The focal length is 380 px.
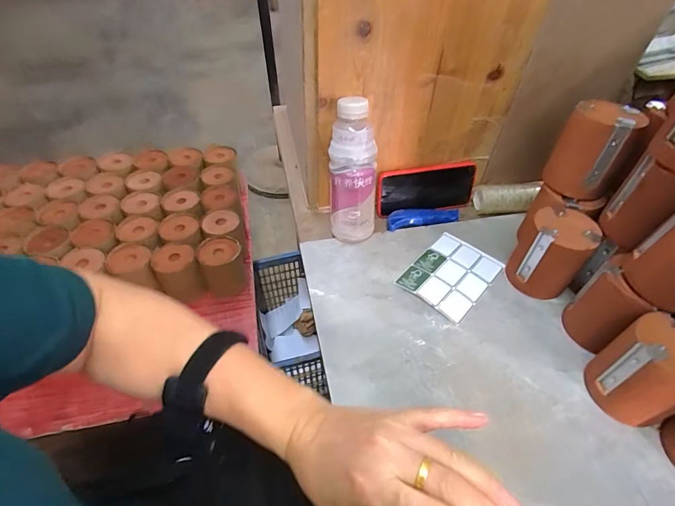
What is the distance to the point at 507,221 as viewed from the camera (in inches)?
24.27

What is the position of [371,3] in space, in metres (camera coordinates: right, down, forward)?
(0.037, -0.272, 0.412)

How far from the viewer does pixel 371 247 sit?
1.852ft

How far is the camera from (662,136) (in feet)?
1.236

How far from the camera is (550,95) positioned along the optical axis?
565 millimetres

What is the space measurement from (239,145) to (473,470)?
1889mm

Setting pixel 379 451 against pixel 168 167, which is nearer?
pixel 379 451

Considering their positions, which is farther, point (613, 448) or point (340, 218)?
point (340, 218)

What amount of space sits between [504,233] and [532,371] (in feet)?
0.791

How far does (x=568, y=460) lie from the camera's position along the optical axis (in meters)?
0.376

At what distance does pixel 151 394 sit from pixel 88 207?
686mm

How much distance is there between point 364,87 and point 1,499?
0.487 meters

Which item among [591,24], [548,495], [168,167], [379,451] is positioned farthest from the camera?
[168,167]

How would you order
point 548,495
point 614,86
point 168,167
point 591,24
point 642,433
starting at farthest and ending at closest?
1. point 168,167
2. point 614,86
3. point 591,24
4. point 642,433
5. point 548,495

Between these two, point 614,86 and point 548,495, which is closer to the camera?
point 548,495

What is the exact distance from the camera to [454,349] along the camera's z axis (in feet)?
1.493

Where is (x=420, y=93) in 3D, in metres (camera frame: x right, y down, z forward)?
(0.111, -0.213, 0.505)

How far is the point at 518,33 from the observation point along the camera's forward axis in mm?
473

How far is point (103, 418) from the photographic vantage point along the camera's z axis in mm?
632

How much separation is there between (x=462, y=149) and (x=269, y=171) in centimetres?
125.3

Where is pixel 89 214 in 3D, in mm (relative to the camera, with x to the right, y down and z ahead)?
(-538, -83, 819)

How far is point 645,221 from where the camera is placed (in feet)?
1.316

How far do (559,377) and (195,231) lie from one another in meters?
0.679
